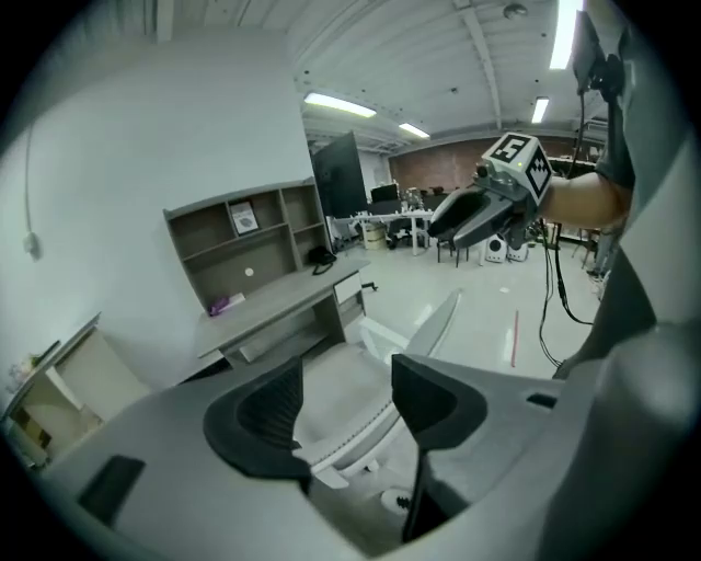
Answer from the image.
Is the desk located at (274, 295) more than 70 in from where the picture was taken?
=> nope
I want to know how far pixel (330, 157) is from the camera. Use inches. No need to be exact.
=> 54
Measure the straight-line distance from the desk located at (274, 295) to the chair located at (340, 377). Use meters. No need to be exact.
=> 0.54
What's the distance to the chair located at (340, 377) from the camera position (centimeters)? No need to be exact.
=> 65
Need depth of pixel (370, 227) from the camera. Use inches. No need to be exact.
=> 141
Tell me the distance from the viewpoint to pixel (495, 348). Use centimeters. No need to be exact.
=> 96
